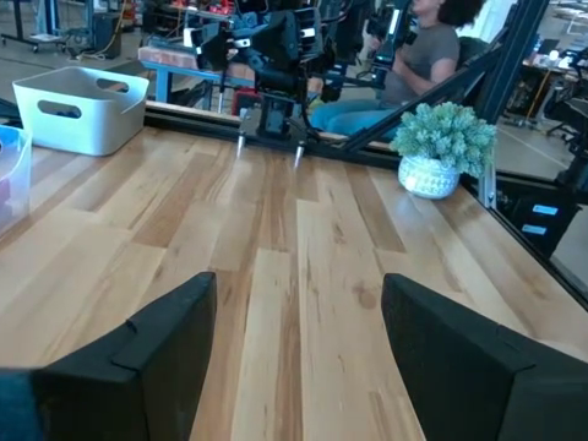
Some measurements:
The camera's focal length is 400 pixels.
How far is the surface at (386, 132) from me, looking through this camera?
=> 735mm from the camera.
what's the real distance the surface at (511, 282) to the surface at (439, 354)
=> Around 455mm.
Depth ordering question: the surface at (368, 199) in front of the surface at (92, 169) relative to the camera? Answer yes or no.
=> no
How far is the surface at (75, 148) from me, looking through this camera?
=> 548mm.
